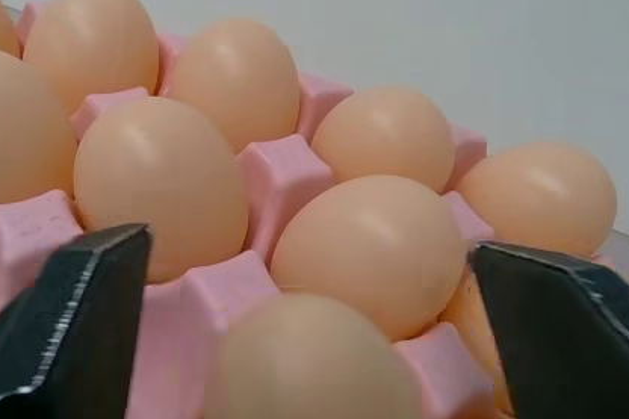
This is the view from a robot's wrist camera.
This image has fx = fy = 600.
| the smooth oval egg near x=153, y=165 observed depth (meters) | 0.13 |
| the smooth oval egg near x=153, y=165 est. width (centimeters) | 4 |
